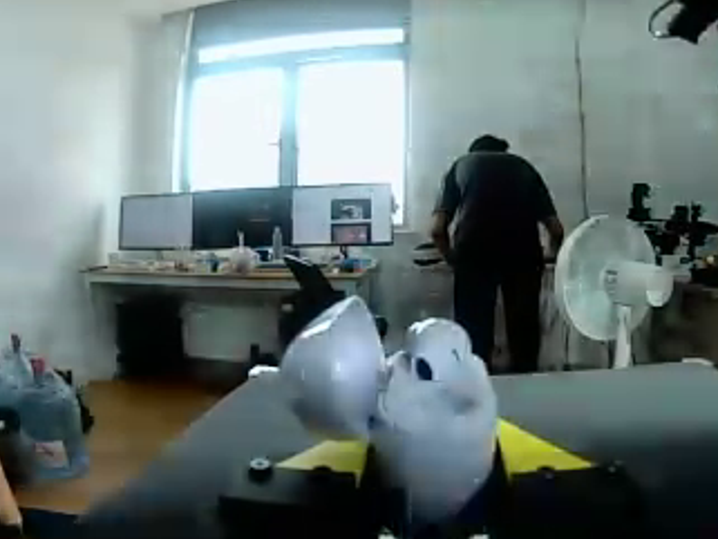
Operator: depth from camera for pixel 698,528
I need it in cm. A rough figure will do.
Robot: ~23 centimetres
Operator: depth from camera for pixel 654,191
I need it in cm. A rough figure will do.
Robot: ~247 centimetres
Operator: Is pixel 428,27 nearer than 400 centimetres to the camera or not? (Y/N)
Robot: Y
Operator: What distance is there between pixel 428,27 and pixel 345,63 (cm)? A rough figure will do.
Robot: ~60 centimetres
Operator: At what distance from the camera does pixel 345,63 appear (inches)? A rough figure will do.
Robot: ~115 inches
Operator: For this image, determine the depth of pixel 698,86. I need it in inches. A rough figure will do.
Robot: ~90 inches
